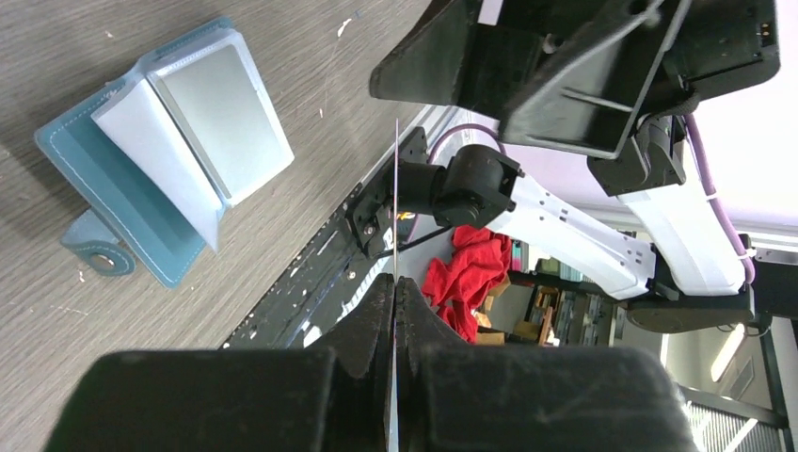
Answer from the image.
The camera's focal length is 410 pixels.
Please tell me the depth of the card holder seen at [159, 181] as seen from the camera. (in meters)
approx. 0.210 meters
